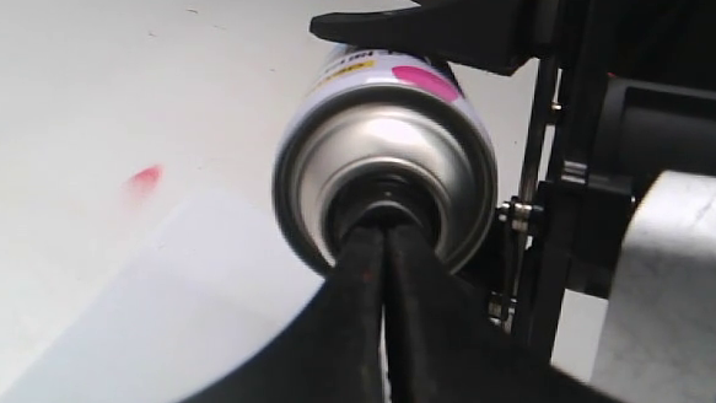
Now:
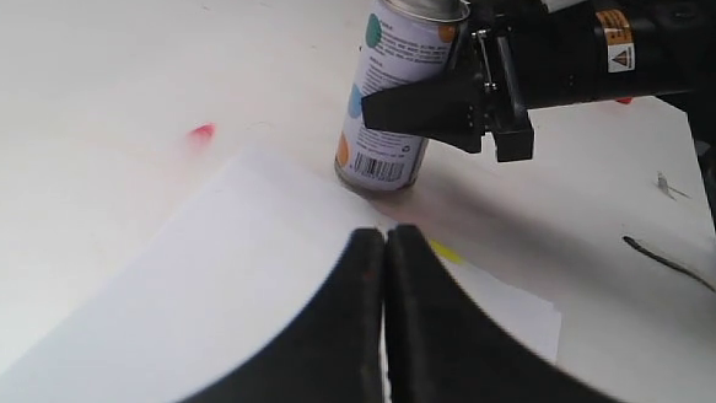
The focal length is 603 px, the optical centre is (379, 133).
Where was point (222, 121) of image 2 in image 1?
[169, 162]
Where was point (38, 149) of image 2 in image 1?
out of view
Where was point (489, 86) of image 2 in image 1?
moved
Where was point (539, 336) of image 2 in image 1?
hidden
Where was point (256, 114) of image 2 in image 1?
[207, 151]
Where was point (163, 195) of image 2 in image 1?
[99, 255]
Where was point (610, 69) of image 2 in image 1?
moved
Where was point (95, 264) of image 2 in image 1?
[14, 347]
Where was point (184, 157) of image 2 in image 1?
[124, 208]
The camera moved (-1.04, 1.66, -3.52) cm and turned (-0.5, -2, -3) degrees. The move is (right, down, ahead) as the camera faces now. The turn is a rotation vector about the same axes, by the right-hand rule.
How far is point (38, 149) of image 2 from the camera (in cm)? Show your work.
Same point in image 1: out of view, so can't triangulate
Depth by eye: about 35.1 cm
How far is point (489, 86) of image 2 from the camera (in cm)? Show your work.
Same point in image 1: it moved, so can't triangulate
Depth by eye: about 32.4 cm
